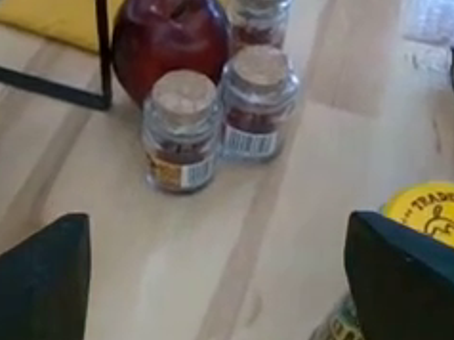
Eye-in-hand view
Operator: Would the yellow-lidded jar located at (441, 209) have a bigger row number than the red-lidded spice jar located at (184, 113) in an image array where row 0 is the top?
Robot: yes
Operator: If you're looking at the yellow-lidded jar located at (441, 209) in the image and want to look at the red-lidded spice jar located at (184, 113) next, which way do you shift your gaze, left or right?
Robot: left
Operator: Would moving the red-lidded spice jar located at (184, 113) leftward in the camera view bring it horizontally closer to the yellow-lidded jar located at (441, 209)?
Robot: no
